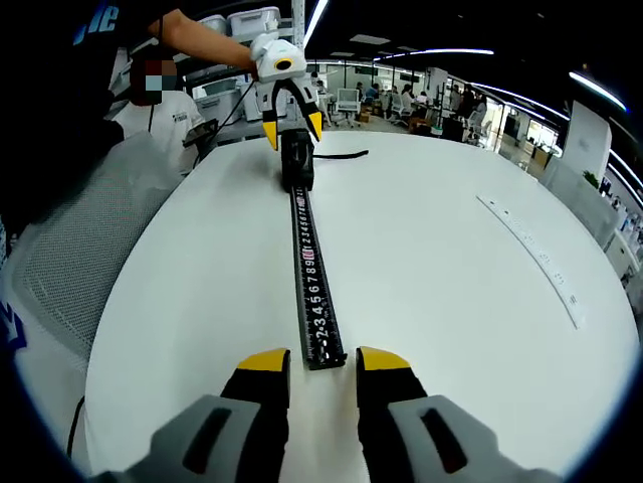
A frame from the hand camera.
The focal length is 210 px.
Say how much deeper the surface at (169, 174) sits than the surface at (451, 219). Give it in m. Answer in JSON.
Answer: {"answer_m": 0.102}
The surface at (203, 265): more than 0.1 m from the lens or not? Answer in JSON.
Answer: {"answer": true}
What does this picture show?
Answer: It shows a black measuring tape pulled out on a white table between two yellow-tipped grippers in an office.
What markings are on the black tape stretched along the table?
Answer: It has white numbers and measuring lines printed along it.
Find the depth of the surface at (437, 230). Give it in m. Answer in JSON.
Answer: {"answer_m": 0.237}
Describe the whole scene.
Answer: A black tape measure is stretched out across a white table, with its free end near two yellow-tipped gripper fingers at the bottom of the view. At the far end, a person's arm reaches to another gripper with yellow tips, positioned at the tape's case, and a white strip lies on the right side of the table. Behind the table is a large office with people, chairs and long ceiling lights.
Which of these two is further from the camera: the surface at (455, 302), the point at pixel (327, 354)? Answer in JSON.
Answer: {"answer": "surface at (455, 302)"}
